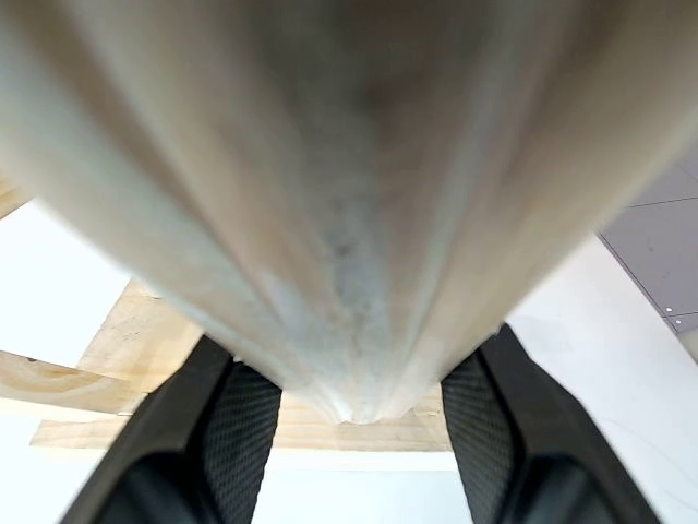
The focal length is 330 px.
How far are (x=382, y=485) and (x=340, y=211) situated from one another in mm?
163

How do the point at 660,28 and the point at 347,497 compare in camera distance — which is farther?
the point at 347,497

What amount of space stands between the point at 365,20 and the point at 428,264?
31mm

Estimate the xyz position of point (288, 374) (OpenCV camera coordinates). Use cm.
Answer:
(-1.5, 1.9, 7.2)

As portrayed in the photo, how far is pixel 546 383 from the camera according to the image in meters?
0.061

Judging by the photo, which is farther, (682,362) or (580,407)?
(682,362)

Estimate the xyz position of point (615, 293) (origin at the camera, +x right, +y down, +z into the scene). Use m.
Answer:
(0.171, 0.004, 0.219)

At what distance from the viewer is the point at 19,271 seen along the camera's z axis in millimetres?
315

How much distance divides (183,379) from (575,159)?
0.071m

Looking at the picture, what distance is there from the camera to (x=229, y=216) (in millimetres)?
44

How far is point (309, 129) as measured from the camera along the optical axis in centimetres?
3.7

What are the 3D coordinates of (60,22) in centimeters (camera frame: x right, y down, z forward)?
(-3.0, -2.7, 3.3)

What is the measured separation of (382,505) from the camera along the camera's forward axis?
0.159 metres

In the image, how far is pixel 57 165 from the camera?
0.042 m

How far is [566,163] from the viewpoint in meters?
0.041

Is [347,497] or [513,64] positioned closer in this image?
[513,64]

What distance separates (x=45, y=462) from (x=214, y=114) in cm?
26.2

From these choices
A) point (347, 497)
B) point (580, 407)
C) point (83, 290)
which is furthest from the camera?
point (83, 290)

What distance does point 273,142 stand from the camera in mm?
38

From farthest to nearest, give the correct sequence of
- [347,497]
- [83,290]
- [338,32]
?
[83,290] > [347,497] > [338,32]

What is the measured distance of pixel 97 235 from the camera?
0.049 m

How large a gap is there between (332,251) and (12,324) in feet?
1.189

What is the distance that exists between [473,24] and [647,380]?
0.737ft
